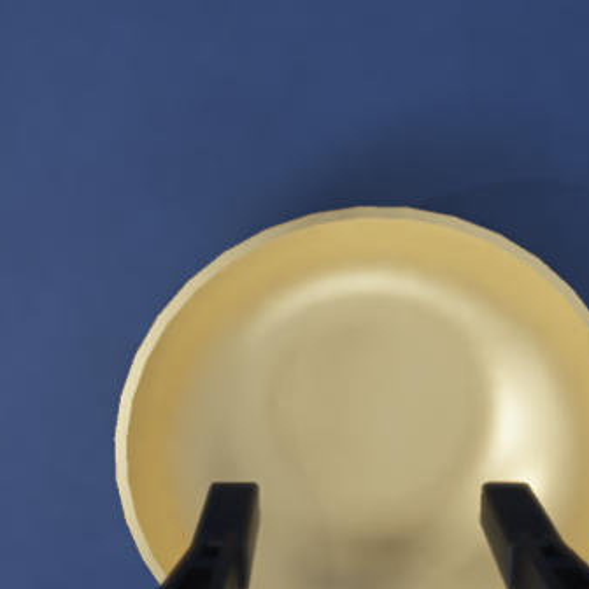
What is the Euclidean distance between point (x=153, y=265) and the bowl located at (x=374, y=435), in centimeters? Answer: Estimated: 9.5 centimeters.
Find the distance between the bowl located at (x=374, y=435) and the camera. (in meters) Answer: Maybe 0.204 meters.
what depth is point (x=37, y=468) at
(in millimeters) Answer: About 217 millimeters from the camera.
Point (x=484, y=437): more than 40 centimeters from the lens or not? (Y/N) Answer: N.
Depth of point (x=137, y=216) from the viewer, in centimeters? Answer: 19.3 centimeters from the camera.
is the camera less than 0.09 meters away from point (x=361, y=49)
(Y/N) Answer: N.
